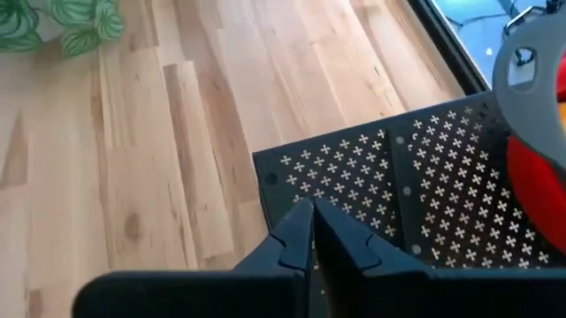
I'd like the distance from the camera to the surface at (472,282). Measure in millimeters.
35 mm
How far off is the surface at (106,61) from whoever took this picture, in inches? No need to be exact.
16 in
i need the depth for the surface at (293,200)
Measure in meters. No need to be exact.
0.21 m
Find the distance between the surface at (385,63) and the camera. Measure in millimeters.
426 mm
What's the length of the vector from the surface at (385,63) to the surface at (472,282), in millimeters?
438 mm
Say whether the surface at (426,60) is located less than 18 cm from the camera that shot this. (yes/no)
No
